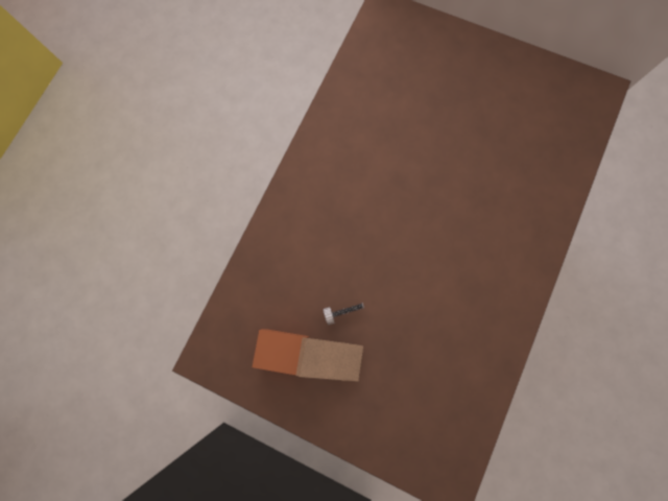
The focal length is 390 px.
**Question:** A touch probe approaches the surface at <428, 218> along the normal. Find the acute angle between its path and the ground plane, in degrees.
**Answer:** 90

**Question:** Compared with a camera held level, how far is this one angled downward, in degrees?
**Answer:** 79

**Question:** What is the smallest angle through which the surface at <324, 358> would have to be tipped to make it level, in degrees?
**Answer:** 35

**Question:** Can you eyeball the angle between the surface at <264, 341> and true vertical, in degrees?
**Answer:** 90

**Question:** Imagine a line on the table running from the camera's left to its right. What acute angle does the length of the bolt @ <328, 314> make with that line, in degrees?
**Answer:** 17

